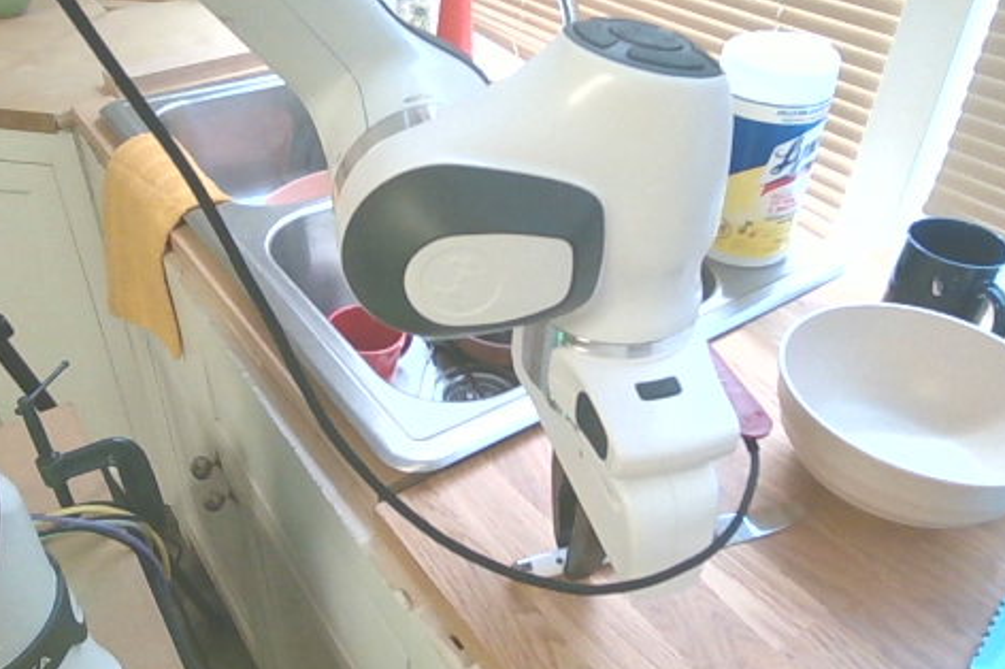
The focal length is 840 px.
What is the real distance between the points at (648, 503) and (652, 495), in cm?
0.4
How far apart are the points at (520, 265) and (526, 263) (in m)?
0.003
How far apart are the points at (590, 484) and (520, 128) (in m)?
0.203
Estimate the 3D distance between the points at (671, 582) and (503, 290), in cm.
17.6
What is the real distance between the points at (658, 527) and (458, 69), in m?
0.242
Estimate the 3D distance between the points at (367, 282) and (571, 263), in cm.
8.5
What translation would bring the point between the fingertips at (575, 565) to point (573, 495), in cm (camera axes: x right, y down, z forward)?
-0.5, -5.1, -2.0
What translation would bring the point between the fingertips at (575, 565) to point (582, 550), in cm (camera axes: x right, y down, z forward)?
-0.5, -2.5, -5.5
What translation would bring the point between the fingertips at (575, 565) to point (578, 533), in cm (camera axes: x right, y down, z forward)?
-0.7, -3.4, -5.1
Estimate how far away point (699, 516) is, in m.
0.393
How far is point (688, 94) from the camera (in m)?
0.334
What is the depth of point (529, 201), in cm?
33.3
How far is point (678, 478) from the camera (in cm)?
39.1
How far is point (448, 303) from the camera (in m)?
0.350
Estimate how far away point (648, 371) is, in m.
0.398
